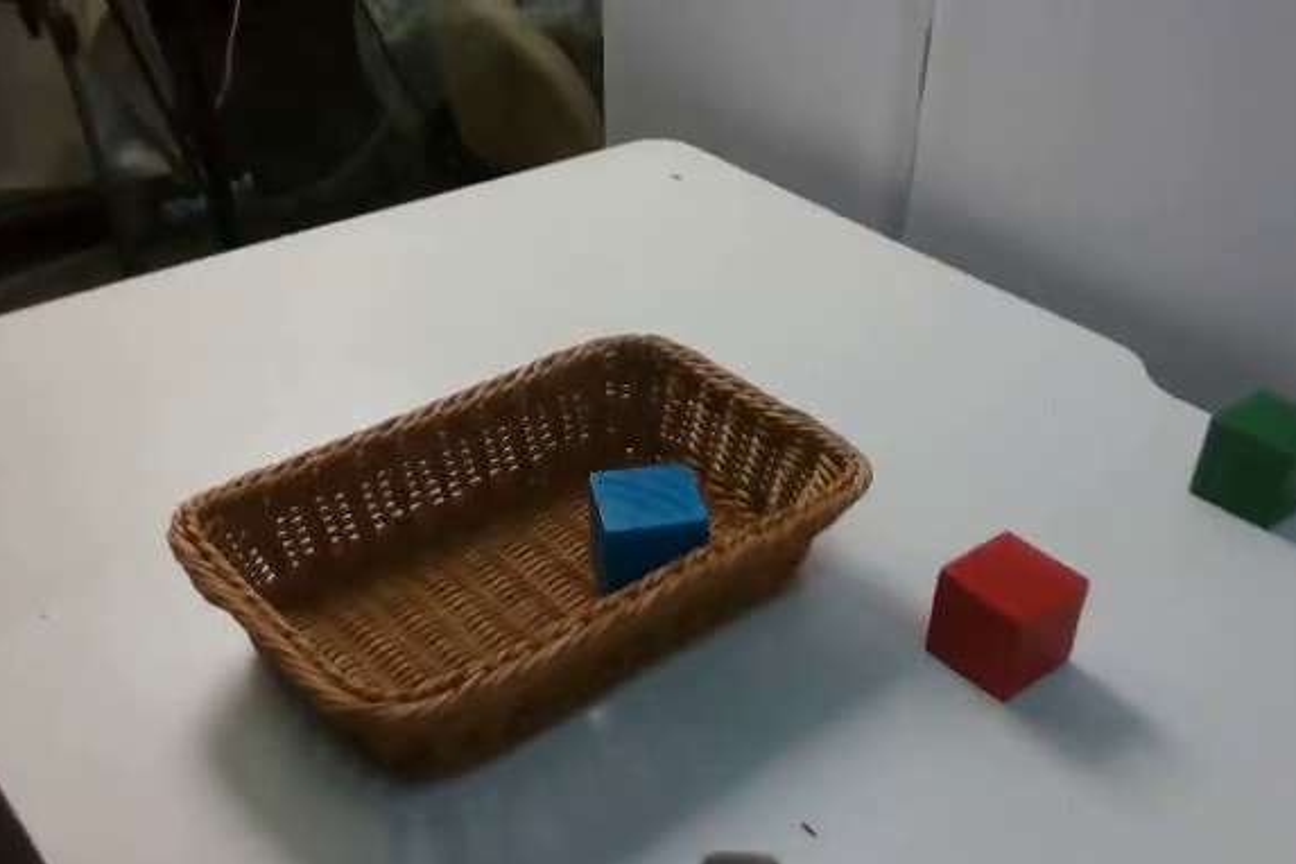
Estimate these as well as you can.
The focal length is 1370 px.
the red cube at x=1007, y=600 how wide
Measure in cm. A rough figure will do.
7 centimetres
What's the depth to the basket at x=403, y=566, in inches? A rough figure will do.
27 inches
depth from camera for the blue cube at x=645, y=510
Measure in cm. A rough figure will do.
64 centimetres
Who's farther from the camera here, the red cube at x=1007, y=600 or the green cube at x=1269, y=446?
the green cube
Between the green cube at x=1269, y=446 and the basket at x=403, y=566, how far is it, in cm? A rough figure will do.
45 centimetres
